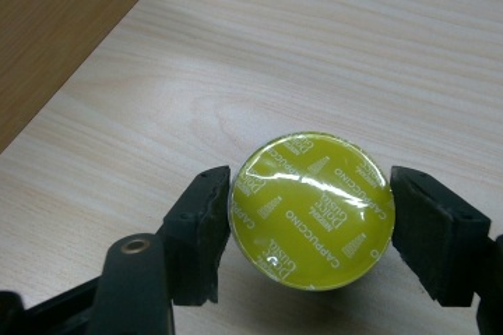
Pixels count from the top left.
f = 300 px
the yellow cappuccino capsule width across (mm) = 44
